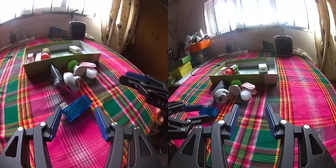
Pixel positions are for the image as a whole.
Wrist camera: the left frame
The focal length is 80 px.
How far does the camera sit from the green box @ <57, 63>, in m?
0.194 meters
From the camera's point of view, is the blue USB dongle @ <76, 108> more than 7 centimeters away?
Yes
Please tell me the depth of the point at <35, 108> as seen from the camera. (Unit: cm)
11.8 centimeters
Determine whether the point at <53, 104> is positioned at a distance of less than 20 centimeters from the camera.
Yes
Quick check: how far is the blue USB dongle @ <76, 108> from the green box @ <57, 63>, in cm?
13.1 centimeters
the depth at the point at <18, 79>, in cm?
15.5 centimeters
